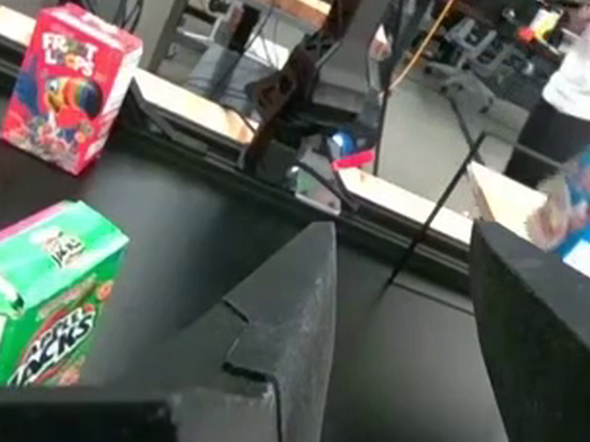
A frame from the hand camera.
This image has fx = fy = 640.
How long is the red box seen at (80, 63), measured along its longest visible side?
0.124 m

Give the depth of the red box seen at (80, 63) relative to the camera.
0.495 m

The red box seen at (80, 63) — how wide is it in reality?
0.080 m

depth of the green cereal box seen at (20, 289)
0.241 m

